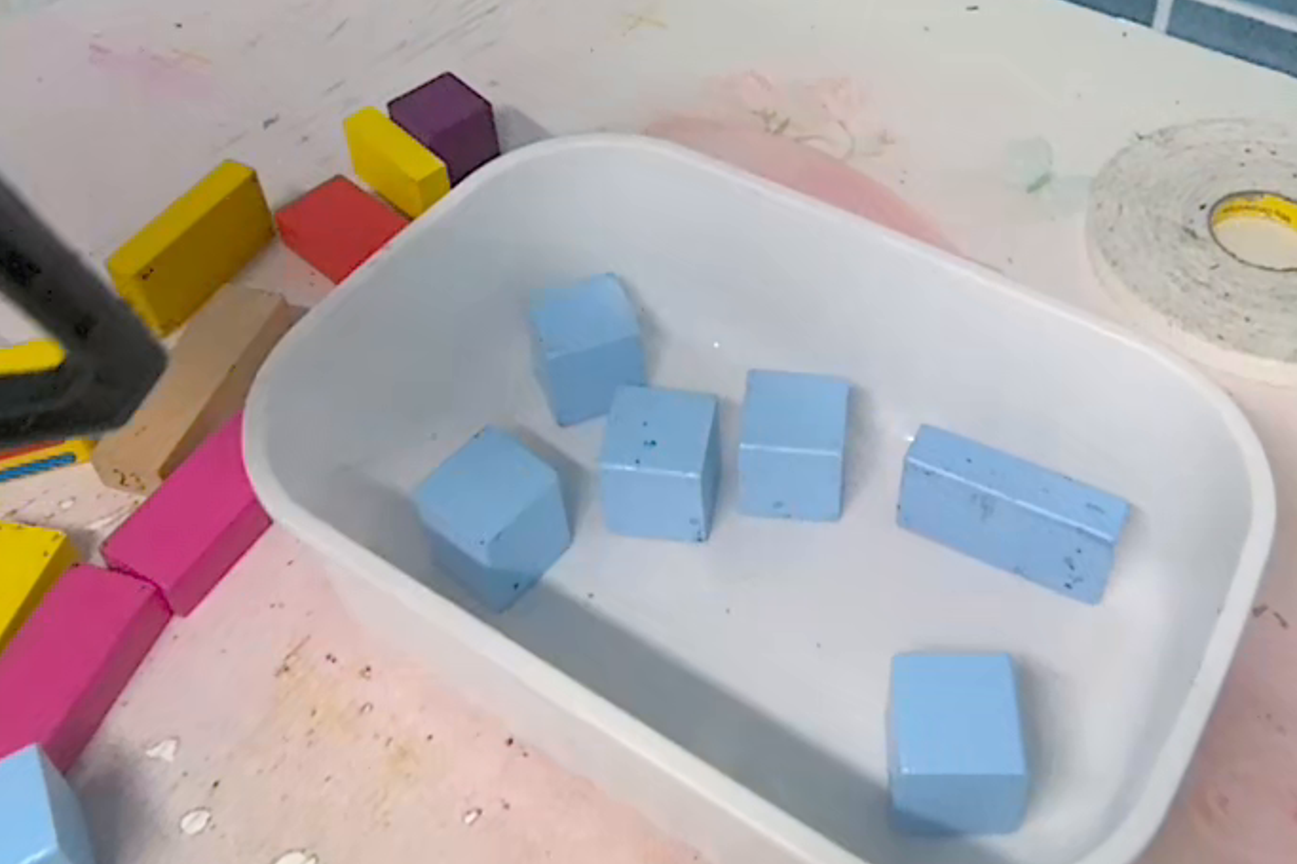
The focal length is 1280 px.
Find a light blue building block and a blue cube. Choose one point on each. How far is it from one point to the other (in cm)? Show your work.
Light blue building block: pixel (982, 498), depth ≈ 36.2 cm
Blue cube: pixel (956, 713), depth ≈ 31.3 cm
Difference in the image plane ≈ 4.5 cm
Depth difference = 36.2 - 31.3 = 4.9 cm
Total distance = √(difference in the image plane² + depth difference²) = √(4.5² + 4.9²) = 6.7 cm
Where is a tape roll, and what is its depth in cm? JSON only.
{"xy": [1259, 245], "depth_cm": 46.7}
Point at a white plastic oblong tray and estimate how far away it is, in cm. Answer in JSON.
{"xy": [690, 665], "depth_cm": 35.8}
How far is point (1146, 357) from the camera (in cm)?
34.1
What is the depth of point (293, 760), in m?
0.340
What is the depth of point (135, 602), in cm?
35.8
